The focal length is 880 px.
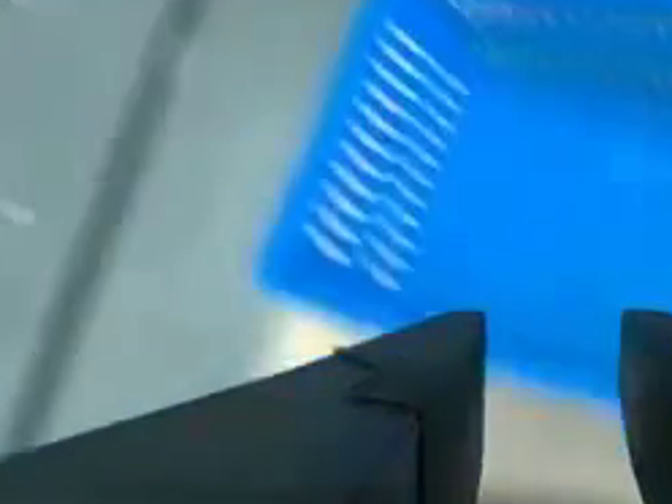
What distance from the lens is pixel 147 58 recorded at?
67.67 inches

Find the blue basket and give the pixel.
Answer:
(605, 150)

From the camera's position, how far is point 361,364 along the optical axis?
7.4 cm

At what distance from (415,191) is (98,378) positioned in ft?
3.47

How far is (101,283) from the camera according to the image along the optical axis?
1.54 metres

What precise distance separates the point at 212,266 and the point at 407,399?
1.38 m

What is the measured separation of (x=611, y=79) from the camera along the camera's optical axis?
1.573 ft

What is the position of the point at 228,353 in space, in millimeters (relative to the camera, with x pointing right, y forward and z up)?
(-151, 1344, -148)

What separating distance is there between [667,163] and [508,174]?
9.2cm

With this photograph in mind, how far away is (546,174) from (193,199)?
1.09 metres

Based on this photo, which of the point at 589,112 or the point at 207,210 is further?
the point at 207,210

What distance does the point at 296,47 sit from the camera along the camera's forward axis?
152.4 centimetres

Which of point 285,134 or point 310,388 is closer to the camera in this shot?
point 310,388

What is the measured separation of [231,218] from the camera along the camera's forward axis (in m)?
1.45

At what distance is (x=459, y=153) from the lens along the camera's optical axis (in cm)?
51.8

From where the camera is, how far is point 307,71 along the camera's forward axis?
148.5cm

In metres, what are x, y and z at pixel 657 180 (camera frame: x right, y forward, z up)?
(0.170, 0.444, 0.038)

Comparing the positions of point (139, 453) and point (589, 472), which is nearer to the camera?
point (139, 453)
